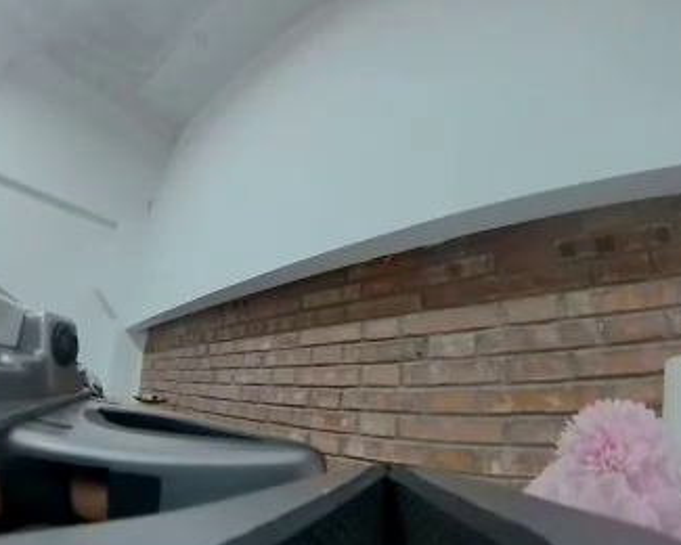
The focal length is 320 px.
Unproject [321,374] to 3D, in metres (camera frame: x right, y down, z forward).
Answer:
(-0.056, 0.275, 0.841)

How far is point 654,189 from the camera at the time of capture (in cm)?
39.0

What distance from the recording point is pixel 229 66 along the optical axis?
2052mm

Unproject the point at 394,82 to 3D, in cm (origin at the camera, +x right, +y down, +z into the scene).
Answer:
(13.5, -53.3, 82.9)

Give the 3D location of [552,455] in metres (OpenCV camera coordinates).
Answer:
(0.365, 0.318, 0.417)

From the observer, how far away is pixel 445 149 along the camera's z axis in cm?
63.4

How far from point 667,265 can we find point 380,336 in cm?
63.4

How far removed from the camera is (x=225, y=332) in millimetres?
1251

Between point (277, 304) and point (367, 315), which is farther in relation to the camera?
point (277, 304)

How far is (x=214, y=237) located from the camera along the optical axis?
1233 mm

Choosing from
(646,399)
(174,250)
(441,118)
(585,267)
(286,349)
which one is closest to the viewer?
(646,399)

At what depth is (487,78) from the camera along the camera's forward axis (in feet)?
2.061

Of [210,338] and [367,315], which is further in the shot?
[210,338]

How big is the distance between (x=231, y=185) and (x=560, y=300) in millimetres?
1230

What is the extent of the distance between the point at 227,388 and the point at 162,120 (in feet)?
7.973

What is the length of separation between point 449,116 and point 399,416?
684 millimetres

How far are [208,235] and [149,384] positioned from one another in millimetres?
1062

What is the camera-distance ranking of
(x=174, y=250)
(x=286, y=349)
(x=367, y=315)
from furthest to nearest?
(x=174, y=250), (x=286, y=349), (x=367, y=315)

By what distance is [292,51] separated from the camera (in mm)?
1474

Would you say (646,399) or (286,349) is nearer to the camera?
(646,399)

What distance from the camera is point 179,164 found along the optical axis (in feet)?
6.889

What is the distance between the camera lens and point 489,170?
54.9 centimetres

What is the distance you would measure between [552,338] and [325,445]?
0.604 m
